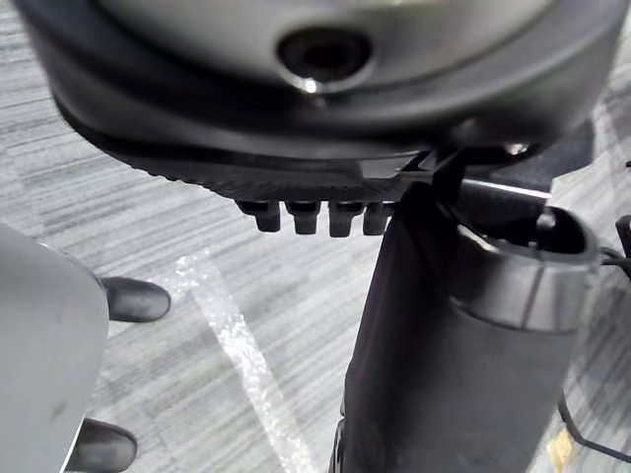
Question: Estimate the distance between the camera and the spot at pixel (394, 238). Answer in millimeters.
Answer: The range from the camera to the spot at pixel (394, 238) is 63 mm.

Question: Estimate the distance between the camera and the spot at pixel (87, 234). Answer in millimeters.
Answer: The range from the camera to the spot at pixel (87, 234) is 505 mm.

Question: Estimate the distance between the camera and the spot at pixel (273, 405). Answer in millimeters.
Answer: The range from the camera to the spot at pixel (273, 405) is 618 mm.

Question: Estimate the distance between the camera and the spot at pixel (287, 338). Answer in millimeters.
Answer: The range from the camera to the spot at pixel (287, 338) is 635 mm.

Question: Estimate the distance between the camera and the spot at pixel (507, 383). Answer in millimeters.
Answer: The range from the camera to the spot at pixel (507, 383) is 50 mm.

